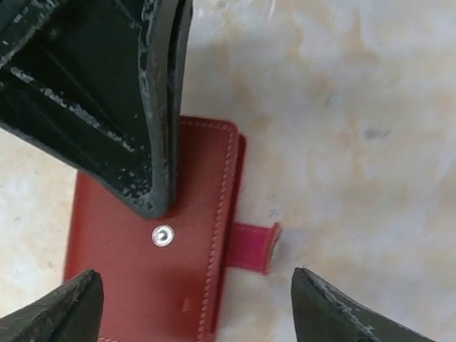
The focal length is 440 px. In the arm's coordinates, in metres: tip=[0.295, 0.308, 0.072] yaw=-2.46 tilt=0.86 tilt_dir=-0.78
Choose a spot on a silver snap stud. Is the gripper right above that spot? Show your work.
Silver snap stud: pixel (164, 235)
Where the gripper would land: (207, 268)
Offset right in the image: about -0.018 m
Offset up in the image: about 0.014 m
Image right, in the arm's axes = (cos(yaw), sin(yaw)) = (cos(-2.46), sin(-2.46)) = (-0.777, -0.630)
Image up, in the arm's axes = (-sin(yaw), cos(yaw)) = (0.630, -0.777)
Move = offset right * image right + offset up * image up = -0.018 * (-0.777, -0.630) + 0.014 * (0.630, -0.777) = (0.023, 0.000) m
Goal = tip + move = (0.295, 0.308) + (0.023, 0.000) = (0.318, 0.308) m
Length of the move = sqrt(0.023^2 + 0.000^2) = 0.023 m
Lined up (within 0.02 m)? 0.023 >= 0.02, so no
